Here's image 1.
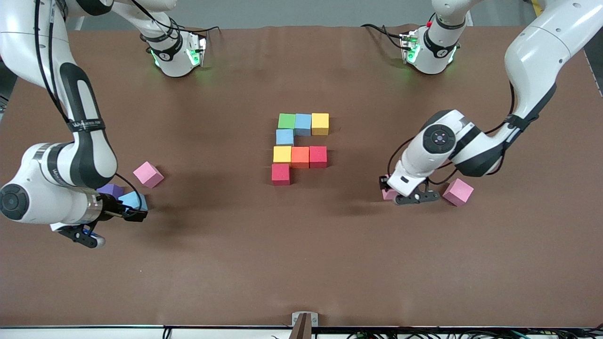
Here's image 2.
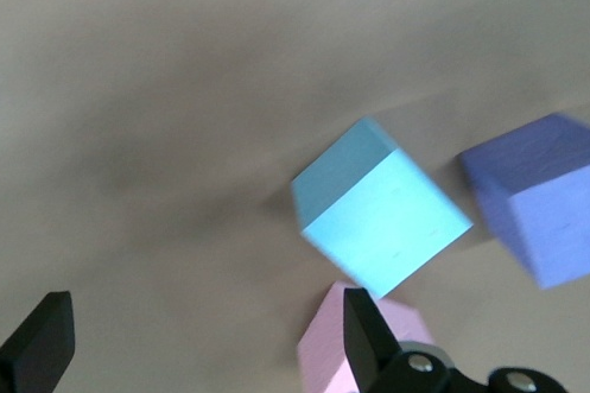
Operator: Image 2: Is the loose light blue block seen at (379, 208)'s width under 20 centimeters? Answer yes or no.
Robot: Yes
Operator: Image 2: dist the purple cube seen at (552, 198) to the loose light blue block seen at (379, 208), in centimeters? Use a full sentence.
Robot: The vector from the purple cube seen at (552, 198) to the loose light blue block seen at (379, 208) has a length of 8.2 centimeters.
